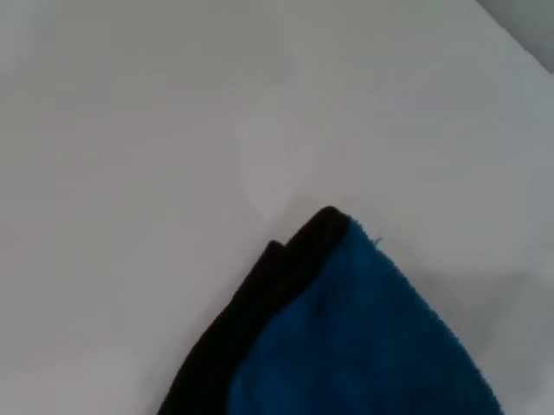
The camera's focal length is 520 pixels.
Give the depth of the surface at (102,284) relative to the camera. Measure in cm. 17.3
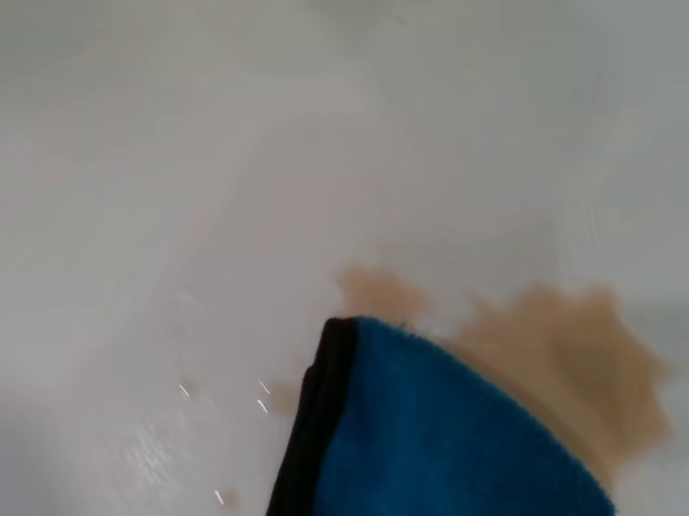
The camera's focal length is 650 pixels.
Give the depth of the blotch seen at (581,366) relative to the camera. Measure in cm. 20.7
